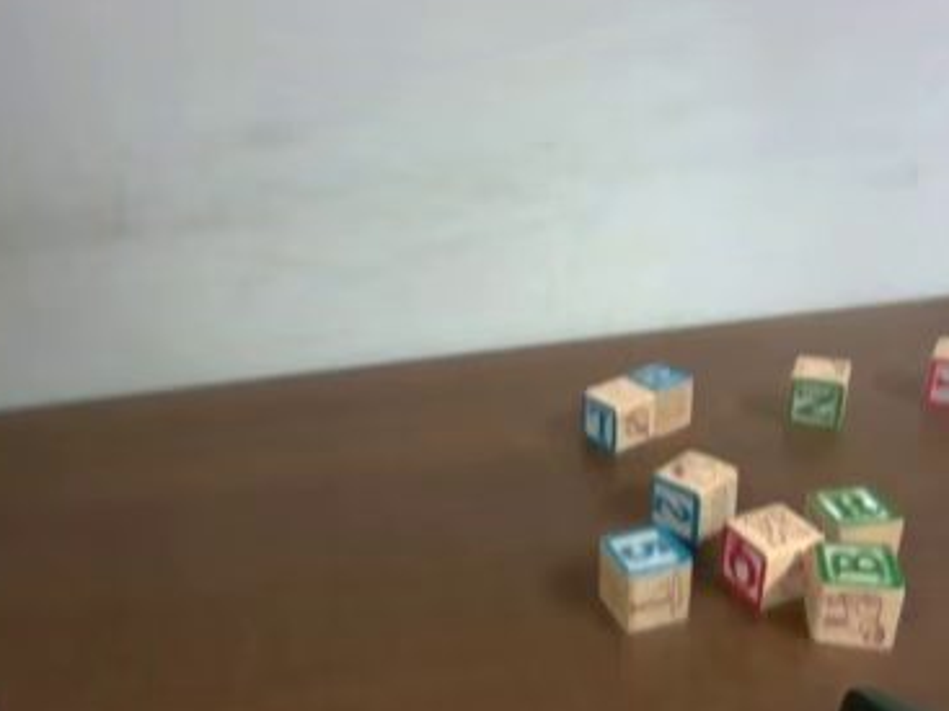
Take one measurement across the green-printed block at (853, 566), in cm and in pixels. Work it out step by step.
Actual span ≈ 3.2 cm
Edge pixels: (818, 566), (901, 566)
Span in the image = 901 - 818 = 83 px
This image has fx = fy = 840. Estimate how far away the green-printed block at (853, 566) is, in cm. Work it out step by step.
Depth = focal length * actual span / span in the image = 840 * 3.2 / 83 = 32.4 cm
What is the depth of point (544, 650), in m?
0.357
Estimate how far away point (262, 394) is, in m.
0.607
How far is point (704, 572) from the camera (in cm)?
39.1
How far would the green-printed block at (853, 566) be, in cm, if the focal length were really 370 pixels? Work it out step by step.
Depth = focal length * actual span / span in the image = 370 * 3.2 / 83 = 14.3 cm
